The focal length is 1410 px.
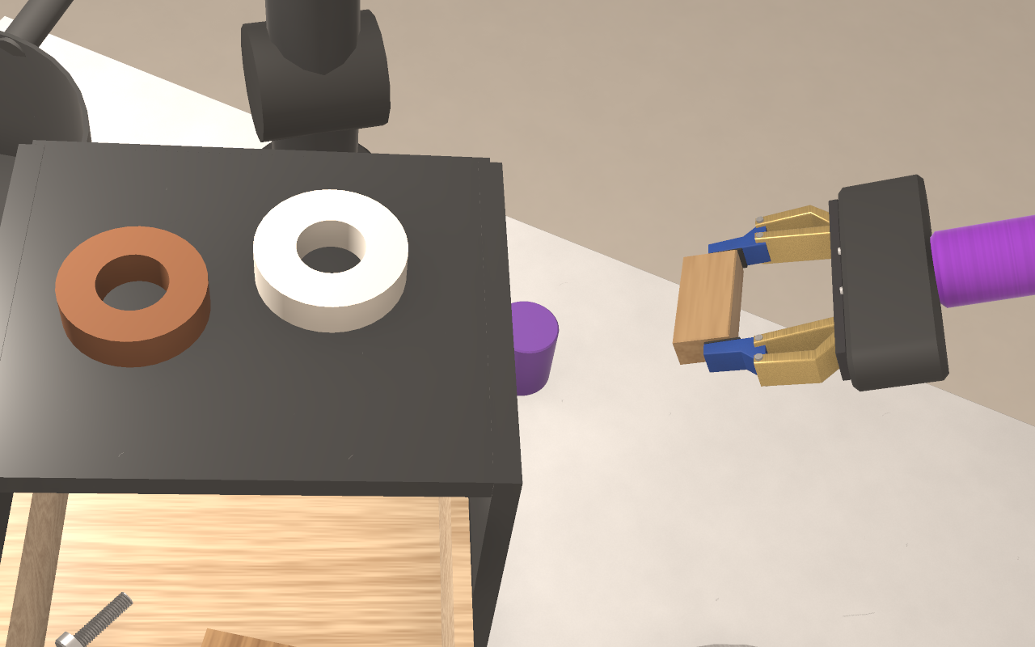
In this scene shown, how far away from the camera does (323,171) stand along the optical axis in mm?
702

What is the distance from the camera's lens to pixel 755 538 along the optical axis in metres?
0.856

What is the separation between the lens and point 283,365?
0.628 meters

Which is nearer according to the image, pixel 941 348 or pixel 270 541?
pixel 270 541

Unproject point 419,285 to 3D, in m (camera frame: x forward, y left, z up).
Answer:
(0.665, 0.046, 0.018)

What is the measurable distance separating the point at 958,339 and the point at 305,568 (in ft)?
4.549

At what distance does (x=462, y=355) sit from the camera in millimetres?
643

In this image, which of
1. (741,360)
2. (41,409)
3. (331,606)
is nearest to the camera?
(41,409)

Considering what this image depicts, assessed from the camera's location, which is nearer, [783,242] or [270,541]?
[270,541]

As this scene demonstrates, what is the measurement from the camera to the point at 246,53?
34.09 inches

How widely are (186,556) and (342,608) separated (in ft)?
0.262

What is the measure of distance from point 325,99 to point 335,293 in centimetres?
24.9

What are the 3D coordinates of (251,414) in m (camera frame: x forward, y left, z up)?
(0.611, 0.115, -0.039)

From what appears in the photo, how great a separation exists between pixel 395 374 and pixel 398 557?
108 millimetres

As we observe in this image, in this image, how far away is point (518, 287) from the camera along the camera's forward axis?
0.955 metres

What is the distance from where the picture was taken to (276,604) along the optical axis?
667mm

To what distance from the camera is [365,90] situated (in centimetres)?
85.2
